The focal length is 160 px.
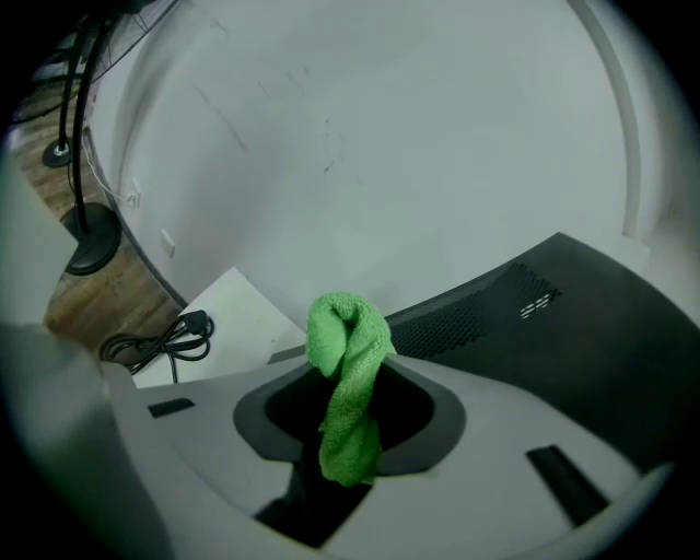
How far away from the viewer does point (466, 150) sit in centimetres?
24.0

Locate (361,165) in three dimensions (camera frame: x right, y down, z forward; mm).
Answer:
(16, -214, 285)

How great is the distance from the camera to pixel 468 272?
37.7cm

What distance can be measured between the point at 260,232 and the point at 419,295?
44.0 centimetres

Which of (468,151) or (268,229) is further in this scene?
(268,229)

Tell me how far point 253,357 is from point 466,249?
1.690ft

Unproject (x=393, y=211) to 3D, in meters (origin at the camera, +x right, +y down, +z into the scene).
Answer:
(0.083, -0.134, 0.326)

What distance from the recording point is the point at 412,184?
29.3 centimetres

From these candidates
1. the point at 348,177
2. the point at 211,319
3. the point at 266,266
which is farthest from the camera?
the point at 266,266

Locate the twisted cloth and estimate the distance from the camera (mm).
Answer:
[347, 349], 86 mm

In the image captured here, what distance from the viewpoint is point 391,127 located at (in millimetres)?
241

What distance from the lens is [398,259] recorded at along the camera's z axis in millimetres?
380

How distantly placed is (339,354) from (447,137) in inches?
15.35

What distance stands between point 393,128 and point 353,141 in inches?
3.08

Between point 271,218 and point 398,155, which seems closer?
point 398,155

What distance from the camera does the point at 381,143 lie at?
26.0cm

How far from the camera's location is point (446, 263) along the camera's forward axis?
371 millimetres

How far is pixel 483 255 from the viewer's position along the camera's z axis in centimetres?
35.0
